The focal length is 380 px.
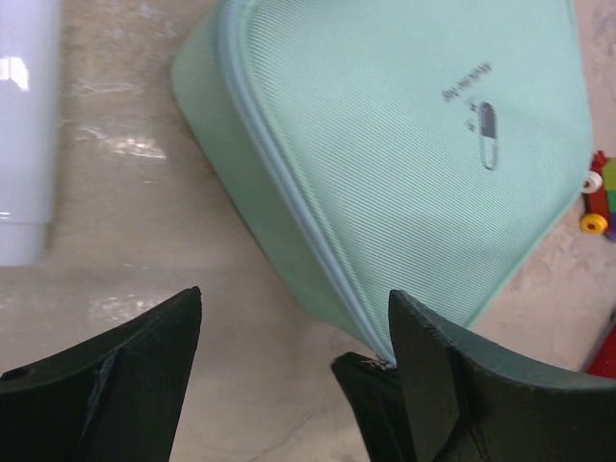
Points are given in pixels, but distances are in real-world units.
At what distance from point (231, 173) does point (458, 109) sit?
0.436 feet

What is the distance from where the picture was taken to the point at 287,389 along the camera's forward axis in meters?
0.287

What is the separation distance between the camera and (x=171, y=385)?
115 millimetres

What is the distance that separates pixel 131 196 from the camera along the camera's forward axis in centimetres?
21.2

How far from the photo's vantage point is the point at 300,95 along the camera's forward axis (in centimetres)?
16.0

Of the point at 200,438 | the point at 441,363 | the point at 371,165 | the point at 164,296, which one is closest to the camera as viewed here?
the point at 441,363

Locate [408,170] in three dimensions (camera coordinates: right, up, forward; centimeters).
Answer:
(4.8, 3.2, 19.2)

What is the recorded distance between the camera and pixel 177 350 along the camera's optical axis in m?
0.119

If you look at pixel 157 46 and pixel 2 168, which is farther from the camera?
pixel 157 46

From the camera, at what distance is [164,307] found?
11.9cm

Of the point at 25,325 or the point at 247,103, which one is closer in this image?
the point at 247,103

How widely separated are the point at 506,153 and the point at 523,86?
50 millimetres

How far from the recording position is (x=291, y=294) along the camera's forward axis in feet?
0.903

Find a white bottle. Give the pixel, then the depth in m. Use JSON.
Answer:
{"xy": [25, 125], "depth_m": 0.161}

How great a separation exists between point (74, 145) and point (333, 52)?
0.465 feet

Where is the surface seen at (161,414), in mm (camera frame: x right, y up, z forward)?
(-44, -51, 106)

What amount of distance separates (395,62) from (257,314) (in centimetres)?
18.1

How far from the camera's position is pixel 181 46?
7.97 inches
